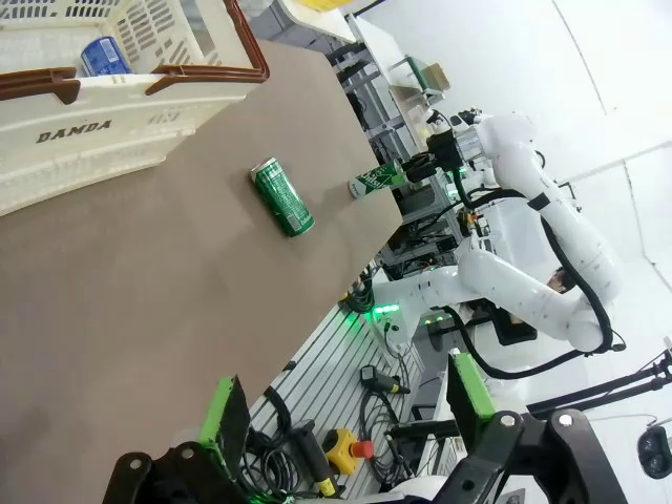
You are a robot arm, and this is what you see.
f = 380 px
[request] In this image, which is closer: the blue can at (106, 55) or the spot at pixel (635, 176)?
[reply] the blue can at (106, 55)
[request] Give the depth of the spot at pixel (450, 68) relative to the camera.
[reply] approx. 335.5 cm
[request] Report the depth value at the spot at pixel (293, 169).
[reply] approx. 80.7 cm
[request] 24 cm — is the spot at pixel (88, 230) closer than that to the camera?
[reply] no
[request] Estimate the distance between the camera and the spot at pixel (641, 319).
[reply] approx. 266.9 cm
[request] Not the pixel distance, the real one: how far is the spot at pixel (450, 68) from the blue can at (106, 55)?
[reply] approx. 373.4 cm
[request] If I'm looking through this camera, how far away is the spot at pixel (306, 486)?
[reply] approx. 67.2 cm
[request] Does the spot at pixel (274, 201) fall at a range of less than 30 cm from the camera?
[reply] no
